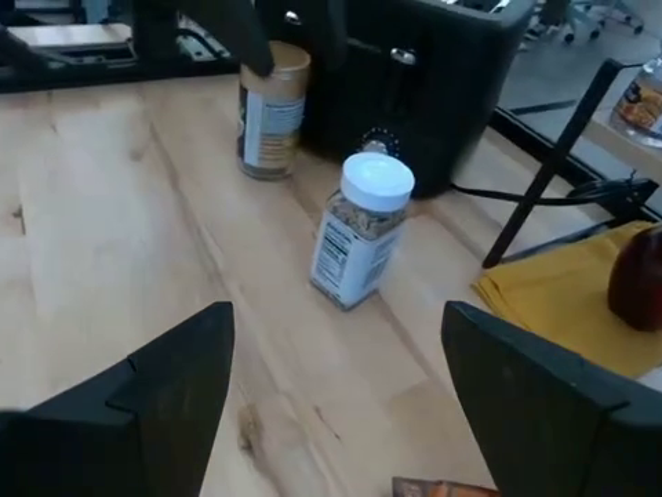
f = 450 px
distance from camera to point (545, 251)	0.413 m.
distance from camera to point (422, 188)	0.441 m.
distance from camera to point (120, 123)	0.452 m.
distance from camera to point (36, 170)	0.379 m.
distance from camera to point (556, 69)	3.008 m.
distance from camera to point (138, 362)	0.070 m.
